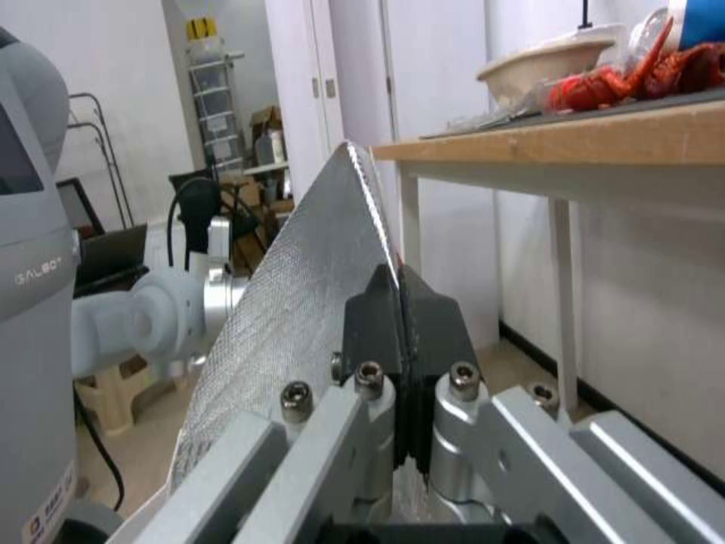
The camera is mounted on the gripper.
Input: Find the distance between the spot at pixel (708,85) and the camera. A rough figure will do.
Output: Maybe 0.3 metres.
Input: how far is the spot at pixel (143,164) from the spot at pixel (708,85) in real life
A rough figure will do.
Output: They're about 3.3 metres apart.
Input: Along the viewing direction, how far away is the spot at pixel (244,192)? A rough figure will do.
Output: 3.0 metres.
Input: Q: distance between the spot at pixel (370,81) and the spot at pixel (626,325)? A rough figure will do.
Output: Approximately 1.0 metres.
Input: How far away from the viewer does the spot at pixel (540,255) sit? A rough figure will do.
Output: Its depth is about 1.3 metres.
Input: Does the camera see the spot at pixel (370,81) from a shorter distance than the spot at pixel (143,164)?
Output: yep
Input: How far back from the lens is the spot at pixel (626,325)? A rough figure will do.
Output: Somewhere near 1.0 metres.
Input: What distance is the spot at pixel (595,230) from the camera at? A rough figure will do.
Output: 1.1 metres from the camera.
